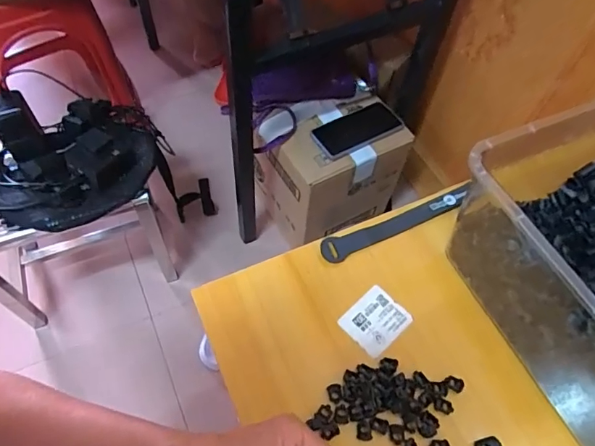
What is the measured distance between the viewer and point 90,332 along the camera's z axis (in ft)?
3.06

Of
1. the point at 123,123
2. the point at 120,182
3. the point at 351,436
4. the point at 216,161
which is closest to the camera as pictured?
the point at 351,436

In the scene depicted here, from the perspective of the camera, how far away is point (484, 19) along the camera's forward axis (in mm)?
821

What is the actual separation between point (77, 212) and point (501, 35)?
78.3 cm

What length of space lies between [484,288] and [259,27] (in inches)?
24.88

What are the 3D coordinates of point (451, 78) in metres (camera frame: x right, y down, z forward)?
(0.302, -0.286, 0.921)

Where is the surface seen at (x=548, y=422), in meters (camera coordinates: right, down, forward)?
(0.213, 0.170, 0.402)

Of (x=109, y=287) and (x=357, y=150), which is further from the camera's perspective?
(x=109, y=287)

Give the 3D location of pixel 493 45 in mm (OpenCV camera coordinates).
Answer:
(351, -320, 843)

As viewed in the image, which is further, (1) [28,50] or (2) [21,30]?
(1) [28,50]

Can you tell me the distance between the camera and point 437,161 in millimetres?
1038

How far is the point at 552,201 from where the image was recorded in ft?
1.66

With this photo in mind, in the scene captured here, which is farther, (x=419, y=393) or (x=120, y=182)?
(x=120, y=182)

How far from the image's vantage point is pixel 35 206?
0.69m

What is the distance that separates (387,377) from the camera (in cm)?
41.5

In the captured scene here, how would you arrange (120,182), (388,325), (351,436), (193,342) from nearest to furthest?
(351,436) < (388,325) < (120,182) < (193,342)

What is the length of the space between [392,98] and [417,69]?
0.318 ft

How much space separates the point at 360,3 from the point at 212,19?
615 mm

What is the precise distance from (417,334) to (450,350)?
0.105ft

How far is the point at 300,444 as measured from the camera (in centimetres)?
31.4

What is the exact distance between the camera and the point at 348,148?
84.4 cm

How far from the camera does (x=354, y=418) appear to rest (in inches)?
15.65

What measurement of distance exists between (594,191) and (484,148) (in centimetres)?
19.4
